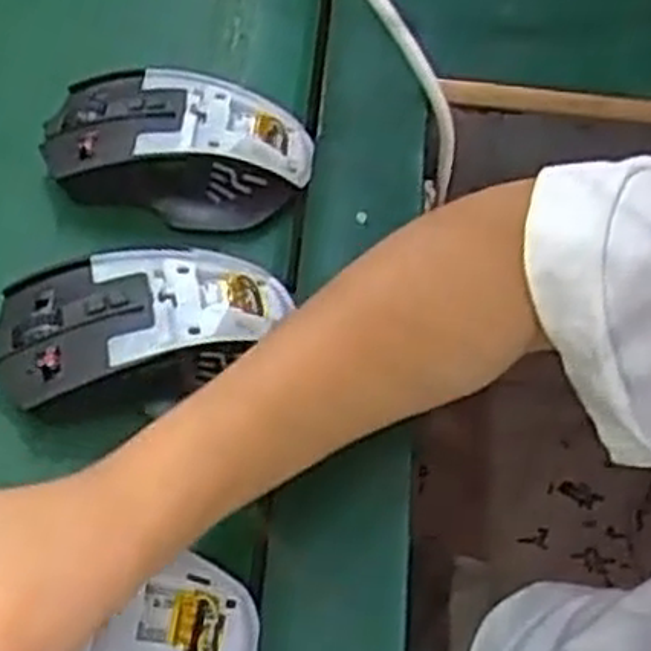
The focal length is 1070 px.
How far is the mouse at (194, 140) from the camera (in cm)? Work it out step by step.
Opposite edges: (52, 115), (307, 185)
Real span ~ 11.4 cm
Apparent span = sqrt((307 - 52)**2 + (185 - 115)**2) = 264 px
Distance = focal length * real span / apparent span = 1070 * 11.4 / 264 = 46.2 cm
